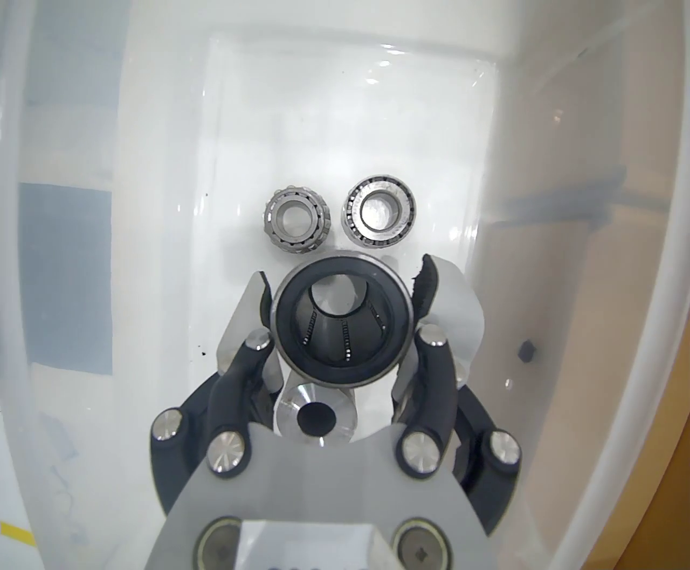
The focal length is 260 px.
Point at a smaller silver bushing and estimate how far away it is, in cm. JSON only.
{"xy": [295, 216], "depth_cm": 14.8}
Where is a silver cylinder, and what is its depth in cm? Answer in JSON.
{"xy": [312, 414], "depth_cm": 11.8}
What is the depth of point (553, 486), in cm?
8.5
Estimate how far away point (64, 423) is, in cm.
18.0
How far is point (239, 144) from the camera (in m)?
0.149
